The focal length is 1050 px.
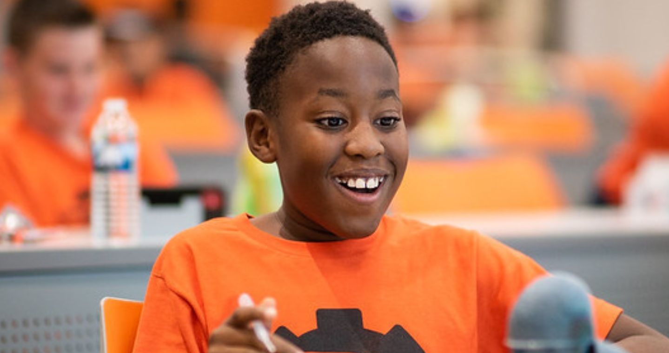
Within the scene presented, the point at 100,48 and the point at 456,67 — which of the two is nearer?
the point at 100,48

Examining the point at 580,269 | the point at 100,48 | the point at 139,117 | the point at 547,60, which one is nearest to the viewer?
the point at 580,269

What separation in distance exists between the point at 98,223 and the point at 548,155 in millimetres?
4249

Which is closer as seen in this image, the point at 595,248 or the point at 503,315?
the point at 503,315

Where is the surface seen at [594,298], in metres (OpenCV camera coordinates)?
(0.35, 0.16, 1.41)

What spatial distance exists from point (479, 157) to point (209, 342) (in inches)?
141

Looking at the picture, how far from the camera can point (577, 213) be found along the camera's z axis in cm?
357

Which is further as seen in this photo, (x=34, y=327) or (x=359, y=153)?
(x=34, y=327)

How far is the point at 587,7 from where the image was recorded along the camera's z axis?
12.1 metres

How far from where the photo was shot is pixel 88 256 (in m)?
2.22

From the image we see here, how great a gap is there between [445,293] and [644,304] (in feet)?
4.99

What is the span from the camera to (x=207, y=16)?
38.2ft

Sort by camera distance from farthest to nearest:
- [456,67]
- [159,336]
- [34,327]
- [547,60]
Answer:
[547,60] → [456,67] → [34,327] → [159,336]

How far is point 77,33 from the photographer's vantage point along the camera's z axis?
3.21 metres

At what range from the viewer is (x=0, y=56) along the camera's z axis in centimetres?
852

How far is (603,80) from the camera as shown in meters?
9.22

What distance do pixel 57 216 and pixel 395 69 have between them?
174 centimetres

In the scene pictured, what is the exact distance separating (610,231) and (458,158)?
5.25 feet

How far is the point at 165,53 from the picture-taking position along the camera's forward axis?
7.51 metres

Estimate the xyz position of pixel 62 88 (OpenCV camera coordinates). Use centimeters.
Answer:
(-81, -26, 316)

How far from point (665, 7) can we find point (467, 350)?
10947mm

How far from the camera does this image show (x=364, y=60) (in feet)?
4.82

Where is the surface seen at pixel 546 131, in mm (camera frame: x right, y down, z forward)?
(1362, -287, 6766)
